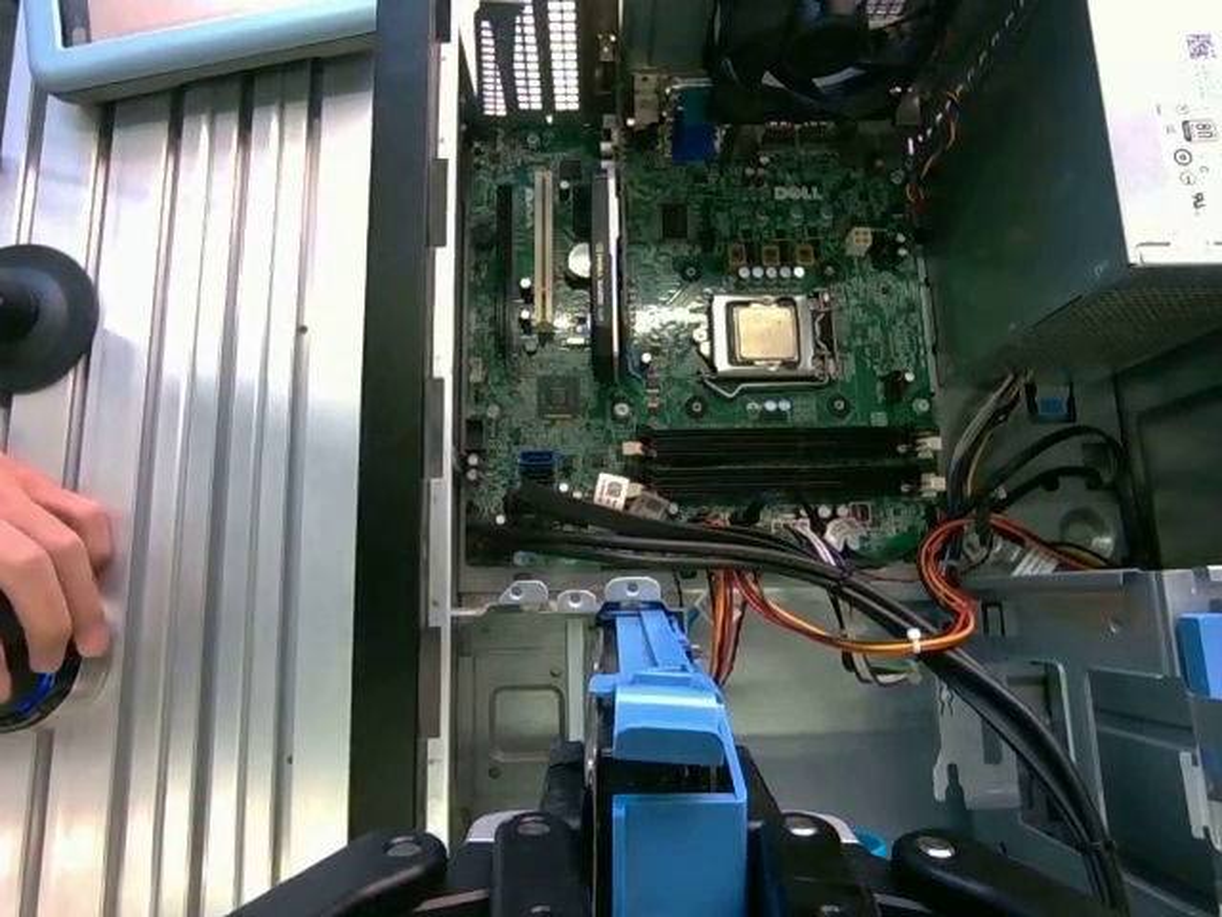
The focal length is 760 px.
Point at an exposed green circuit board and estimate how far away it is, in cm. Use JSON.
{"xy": [701, 224], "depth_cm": 41.1}
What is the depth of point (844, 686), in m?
0.39
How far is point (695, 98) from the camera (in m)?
0.39
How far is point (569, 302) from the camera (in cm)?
40.1
